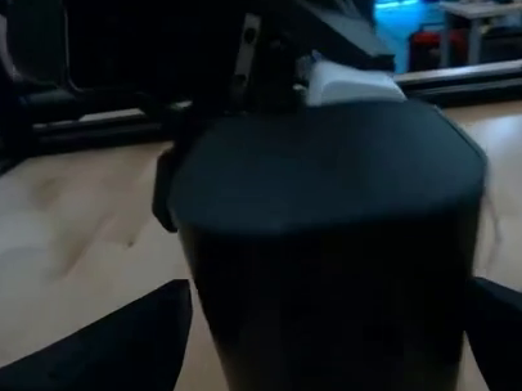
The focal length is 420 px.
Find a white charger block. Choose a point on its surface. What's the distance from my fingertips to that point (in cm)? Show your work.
Where the fingertips would meet: at (325, 295), depth ≈ 10.9 cm
White charger block: at (341, 82), depth ≈ 12.1 cm
Forward = object depth - fingertip depth = 12.1 - 10.9 = 1.2 cm
Right of the fingertips ≈ 0.6 cm
Down from the fingertips ≈ -5.9 cm
Distance = sqrt(forward^2 + right^2 + down^2) = sqrt(1.2^2 + 0.6^2 + (-5.9)^2) = 6.1 cm
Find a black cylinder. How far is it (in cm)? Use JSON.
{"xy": [324, 202], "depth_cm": 7.3}
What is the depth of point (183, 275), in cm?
30.0
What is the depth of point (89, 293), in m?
0.295
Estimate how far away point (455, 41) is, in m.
2.703
